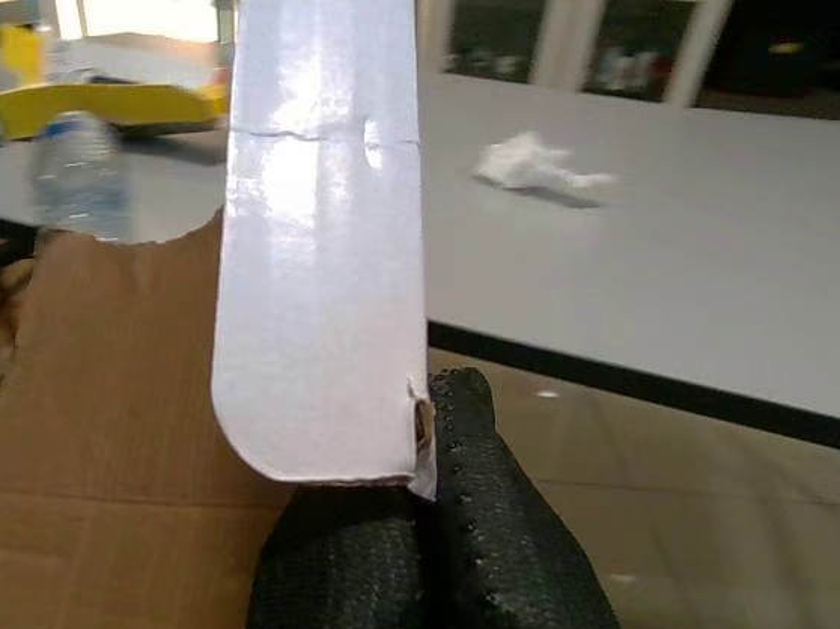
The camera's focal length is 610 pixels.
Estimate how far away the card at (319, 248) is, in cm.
7.6
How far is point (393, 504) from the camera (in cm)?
6.4
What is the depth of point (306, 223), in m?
0.079
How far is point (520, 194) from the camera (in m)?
0.436
